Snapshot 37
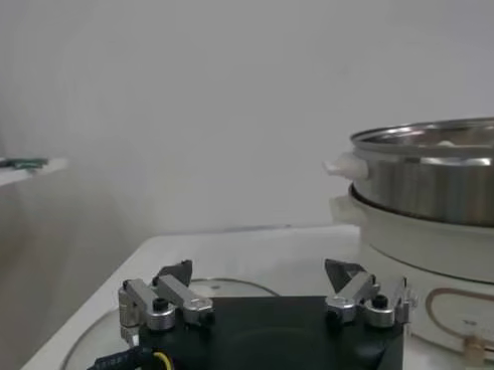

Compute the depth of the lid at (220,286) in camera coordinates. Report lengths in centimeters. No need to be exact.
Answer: Roughly 52 cm.
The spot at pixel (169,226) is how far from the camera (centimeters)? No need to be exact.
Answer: Roughly 79 cm.
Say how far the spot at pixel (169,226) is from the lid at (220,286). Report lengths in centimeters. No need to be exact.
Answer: Roughly 31 cm.
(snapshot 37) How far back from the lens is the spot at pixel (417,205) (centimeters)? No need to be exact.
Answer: Roughly 33 cm.
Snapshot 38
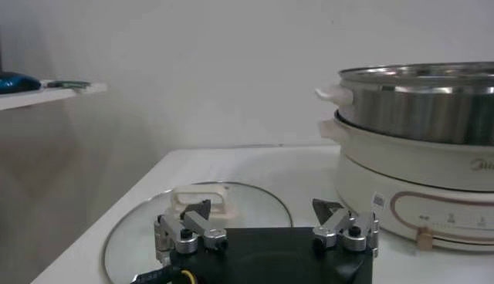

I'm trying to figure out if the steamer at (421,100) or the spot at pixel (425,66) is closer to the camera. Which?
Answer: The steamer at (421,100).
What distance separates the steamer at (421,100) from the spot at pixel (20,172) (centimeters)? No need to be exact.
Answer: Roughly 112 cm.
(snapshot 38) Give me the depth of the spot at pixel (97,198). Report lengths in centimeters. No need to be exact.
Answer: Roughly 86 cm.
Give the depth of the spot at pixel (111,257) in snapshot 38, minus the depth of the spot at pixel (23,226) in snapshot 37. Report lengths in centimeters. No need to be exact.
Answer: -47 cm.
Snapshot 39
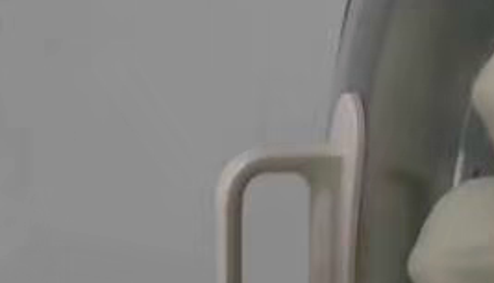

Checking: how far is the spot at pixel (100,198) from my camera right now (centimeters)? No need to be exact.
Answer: Roughly 48 cm.
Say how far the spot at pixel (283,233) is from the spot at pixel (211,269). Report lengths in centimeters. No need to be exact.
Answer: Roughly 7 cm.
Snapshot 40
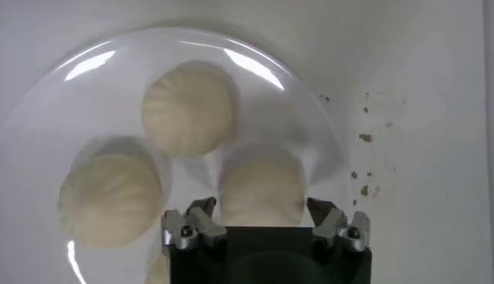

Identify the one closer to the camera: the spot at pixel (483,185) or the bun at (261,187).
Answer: The bun at (261,187).
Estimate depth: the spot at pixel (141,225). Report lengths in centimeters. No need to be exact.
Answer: Roughly 21 cm.
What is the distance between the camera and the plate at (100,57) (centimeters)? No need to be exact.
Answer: Roughly 22 cm.
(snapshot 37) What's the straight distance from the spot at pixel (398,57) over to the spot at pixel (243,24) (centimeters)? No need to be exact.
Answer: Roughly 31 cm.
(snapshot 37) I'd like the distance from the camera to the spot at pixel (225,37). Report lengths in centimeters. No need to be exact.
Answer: Roughly 67 cm.
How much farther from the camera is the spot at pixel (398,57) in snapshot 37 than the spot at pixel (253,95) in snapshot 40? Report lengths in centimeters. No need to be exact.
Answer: 41 cm.
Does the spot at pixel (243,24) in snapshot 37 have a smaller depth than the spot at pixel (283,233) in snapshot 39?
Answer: No.
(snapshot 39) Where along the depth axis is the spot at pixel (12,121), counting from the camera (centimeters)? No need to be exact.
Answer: Roughly 47 cm.
